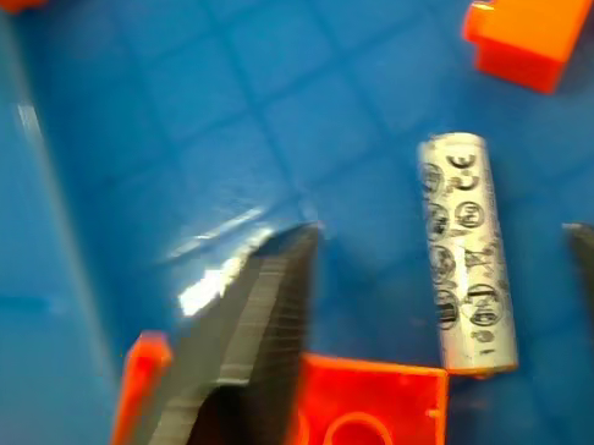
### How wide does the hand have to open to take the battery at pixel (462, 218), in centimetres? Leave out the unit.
1.6

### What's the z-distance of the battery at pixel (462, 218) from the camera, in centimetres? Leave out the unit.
10.6

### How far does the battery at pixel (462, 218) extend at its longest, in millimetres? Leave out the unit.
53

